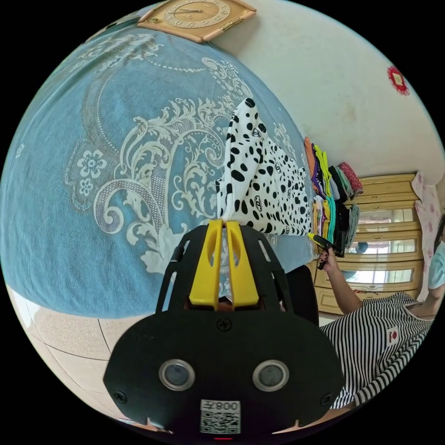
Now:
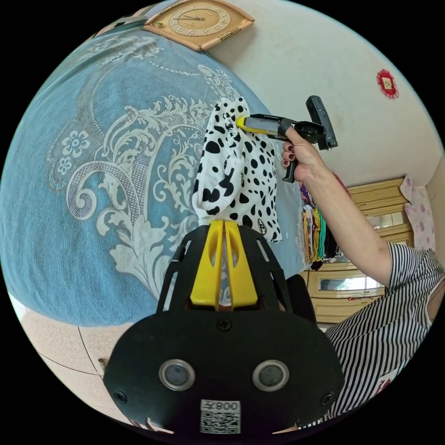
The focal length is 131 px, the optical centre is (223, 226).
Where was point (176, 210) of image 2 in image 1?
[193, 216]
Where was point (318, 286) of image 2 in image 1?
[325, 276]
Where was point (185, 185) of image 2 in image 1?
[199, 192]
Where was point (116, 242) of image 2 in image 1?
[145, 249]
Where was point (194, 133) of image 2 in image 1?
[205, 137]
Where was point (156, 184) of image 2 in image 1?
[174, 194]
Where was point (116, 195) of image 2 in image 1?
[140, 210]
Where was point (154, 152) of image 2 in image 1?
[168, 164]
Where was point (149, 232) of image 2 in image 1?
[172, 238]
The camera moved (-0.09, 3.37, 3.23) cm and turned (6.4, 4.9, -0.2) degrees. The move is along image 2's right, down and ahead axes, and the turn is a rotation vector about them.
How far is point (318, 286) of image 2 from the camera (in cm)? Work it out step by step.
Match in image 1: (325, 276)
Lens distortion: too large to triangulate
Estimated depth ≈ 173.6 cm
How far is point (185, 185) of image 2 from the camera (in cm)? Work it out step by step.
Match in image 1: (199, 192)
Lens distortion: small
Without the rotation = (199, 192) rotated by (-6.4, -4.9, 0.2) degrees = (188, 207)
Disparity in y = 207 - 185 = 22 px
Pixels from centre = 207 - 226 = -19 px
Depth = (focal length · move down - pixels from centre · move ahead) / disparity = (131 · 3.37 - (-19) · 3.23) / 22 = (441.47 - (-61.37)) / 22 = 502.84 / 22 = 22.9 cm
